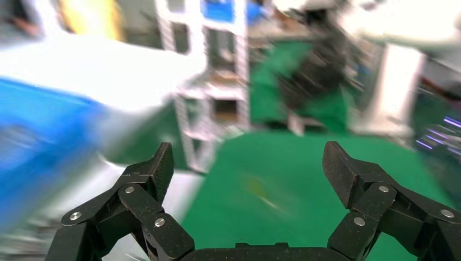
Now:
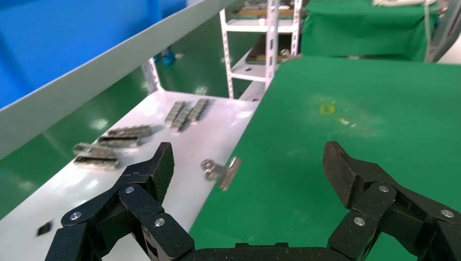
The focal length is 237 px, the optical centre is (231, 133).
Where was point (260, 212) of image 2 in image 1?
out of view
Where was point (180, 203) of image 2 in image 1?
out of view
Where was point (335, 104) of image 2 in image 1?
[269, 187]
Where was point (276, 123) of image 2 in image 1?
[215, 211]
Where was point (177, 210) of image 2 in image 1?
out of view
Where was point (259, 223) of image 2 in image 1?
out of view
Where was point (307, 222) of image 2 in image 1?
out of view
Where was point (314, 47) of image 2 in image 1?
[264, 113]
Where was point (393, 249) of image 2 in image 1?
out of view
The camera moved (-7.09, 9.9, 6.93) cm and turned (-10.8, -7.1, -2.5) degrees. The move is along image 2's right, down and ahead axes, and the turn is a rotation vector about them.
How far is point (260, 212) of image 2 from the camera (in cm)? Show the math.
In image 1: out of view, so can't triangulate
Depth: about 36.2 cm
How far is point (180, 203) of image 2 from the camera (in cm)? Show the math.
In image 1: out of view, so can't triangulate
Depth: about 51.5 cm
